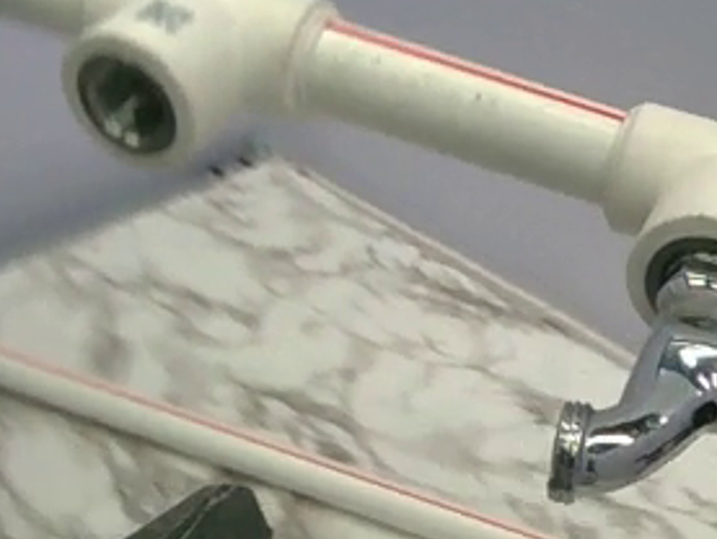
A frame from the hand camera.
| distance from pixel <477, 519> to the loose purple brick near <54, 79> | loose purple brick not visible |
| estimated depth of pixel <223, 418> | 750 millimetres |
| which nearer pixel <14, 320> or the white pipe near <456, 79> | the white pipe near <456, 79> |
